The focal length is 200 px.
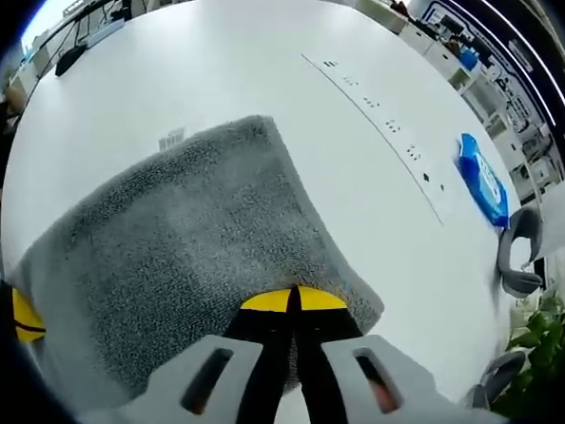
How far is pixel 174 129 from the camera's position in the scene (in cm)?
14.3

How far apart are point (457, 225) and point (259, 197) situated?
23.9 cm

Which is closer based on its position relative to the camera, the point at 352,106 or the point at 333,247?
the point at 333,247

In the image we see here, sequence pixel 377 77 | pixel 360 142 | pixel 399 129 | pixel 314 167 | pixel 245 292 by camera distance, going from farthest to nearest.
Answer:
pixel 377 77
pixel 399 129
pixel 360 142
pixel 314 167
pixel 245 292

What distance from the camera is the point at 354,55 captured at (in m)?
0.254

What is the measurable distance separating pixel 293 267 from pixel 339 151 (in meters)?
0.110

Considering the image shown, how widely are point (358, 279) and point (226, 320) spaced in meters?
0.093

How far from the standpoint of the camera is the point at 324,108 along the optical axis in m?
0.185

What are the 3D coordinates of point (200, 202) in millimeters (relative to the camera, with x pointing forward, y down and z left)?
(121, -6, 52)

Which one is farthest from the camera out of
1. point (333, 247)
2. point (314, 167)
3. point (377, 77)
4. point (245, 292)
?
point (377, 77)

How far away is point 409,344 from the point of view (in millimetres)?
125

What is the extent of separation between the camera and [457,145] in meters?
0.245

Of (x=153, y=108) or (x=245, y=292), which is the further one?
(x=153, y=108)

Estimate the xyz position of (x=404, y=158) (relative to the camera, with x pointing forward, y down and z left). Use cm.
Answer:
(18.9, -5.8, -13.6)

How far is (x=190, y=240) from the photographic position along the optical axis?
0.112 m

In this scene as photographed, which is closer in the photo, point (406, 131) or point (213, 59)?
point (213, 59)

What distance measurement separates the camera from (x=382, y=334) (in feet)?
0.412

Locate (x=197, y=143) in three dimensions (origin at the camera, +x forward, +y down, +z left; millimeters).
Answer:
(136, -51, 65)

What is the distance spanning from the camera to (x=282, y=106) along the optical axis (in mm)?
173

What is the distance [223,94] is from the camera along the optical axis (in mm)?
165

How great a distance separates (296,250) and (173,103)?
172mm

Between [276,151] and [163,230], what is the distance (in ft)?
0.320

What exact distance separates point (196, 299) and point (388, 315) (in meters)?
0.142
